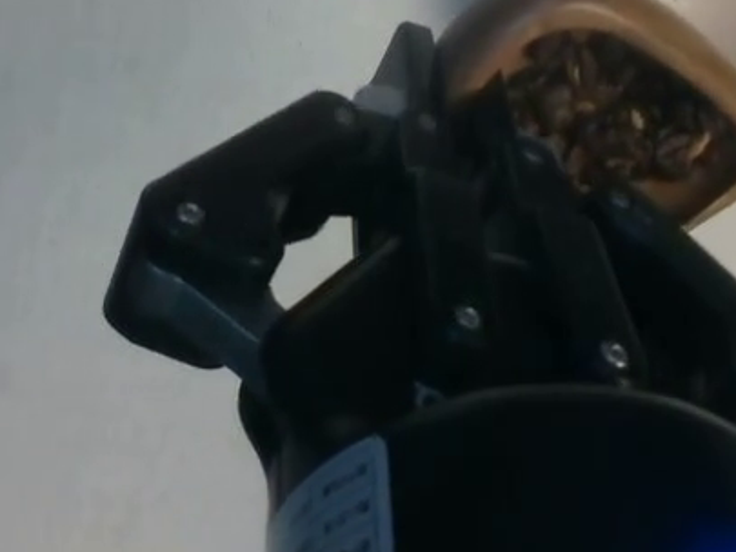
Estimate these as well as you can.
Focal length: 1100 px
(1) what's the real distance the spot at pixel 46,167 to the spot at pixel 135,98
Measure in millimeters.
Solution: 51 mm
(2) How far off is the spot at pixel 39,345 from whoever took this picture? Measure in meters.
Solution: 0.528 m
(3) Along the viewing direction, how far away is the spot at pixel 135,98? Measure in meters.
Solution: 0.468 m
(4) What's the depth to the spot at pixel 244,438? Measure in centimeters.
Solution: 59.0 cm
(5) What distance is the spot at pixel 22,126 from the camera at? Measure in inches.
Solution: 18.2 in
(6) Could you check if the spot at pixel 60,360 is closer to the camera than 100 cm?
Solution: yes
